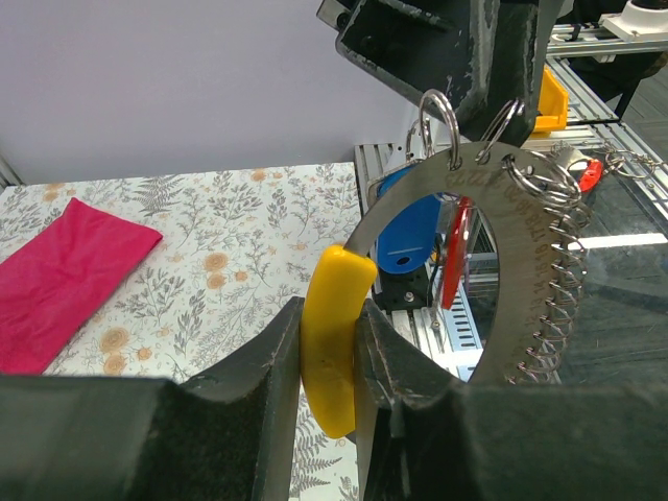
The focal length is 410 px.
depth to the point at (117, 69) (centimeters): 70.8
the point at (305, 235) or the point at (259, 354) farther away: point at (305, 235)
the point at (253, 74) camera depth (centimeters): 73.1
sensor-to-point at (161, 247) distance (centimeters): 67.7
Euclidean the point at (253, 74)–the point at (299, 170) (centimeters): 19.2
